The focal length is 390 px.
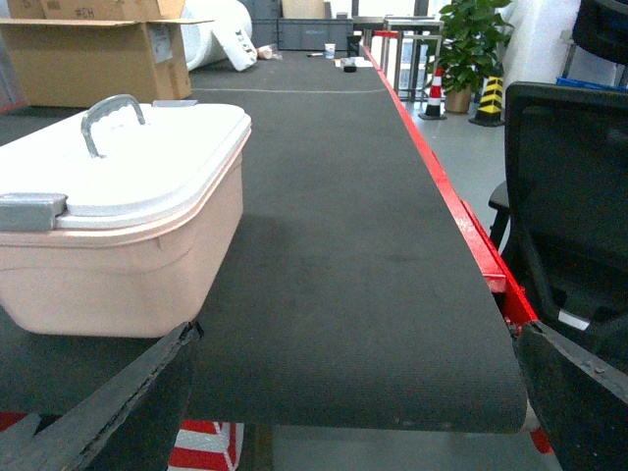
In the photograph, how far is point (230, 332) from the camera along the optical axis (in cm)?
40.2

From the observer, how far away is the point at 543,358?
88 millimetres

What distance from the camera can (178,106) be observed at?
537mm

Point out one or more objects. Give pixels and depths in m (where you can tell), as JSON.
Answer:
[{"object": "black chair", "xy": [569, 187]}, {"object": "box", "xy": [129, 255], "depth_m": 0.307}]

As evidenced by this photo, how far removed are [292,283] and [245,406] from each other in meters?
0.154

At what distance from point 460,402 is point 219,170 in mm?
320

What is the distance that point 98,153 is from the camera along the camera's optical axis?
0.375 m

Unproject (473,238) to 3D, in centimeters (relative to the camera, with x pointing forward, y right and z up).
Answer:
(56.8, 22.2, 0.8)

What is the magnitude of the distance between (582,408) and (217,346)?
35.3 cm

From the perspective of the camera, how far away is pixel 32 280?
32.9cm

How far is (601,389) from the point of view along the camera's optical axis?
72mm

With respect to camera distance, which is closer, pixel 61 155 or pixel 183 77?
pixel 61 155

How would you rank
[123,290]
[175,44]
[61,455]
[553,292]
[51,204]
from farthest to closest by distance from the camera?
1. [175,44]
2. [553,292]
3. [123,290]
4. [51,204]
5. [61,455]

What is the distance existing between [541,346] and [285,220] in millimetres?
536

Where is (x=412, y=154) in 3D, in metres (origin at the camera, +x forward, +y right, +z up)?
(0.887, 0.209, 0.203)

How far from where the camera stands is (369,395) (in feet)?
1.184

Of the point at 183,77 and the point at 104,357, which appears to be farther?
the point at 183,77

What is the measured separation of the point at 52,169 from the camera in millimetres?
339
